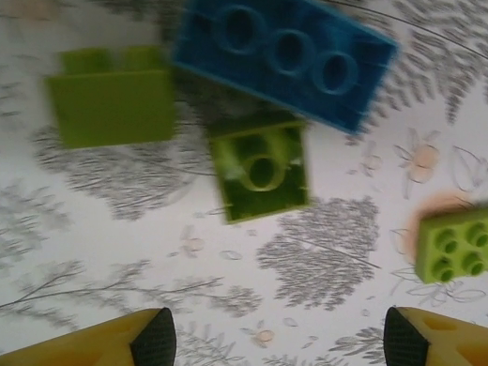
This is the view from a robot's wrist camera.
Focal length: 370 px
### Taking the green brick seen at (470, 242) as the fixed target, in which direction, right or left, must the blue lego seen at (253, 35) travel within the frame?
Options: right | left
right

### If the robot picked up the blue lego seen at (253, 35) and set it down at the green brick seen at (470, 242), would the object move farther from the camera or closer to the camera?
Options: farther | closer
farther

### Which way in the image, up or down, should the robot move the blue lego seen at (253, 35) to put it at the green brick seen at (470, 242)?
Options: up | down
down

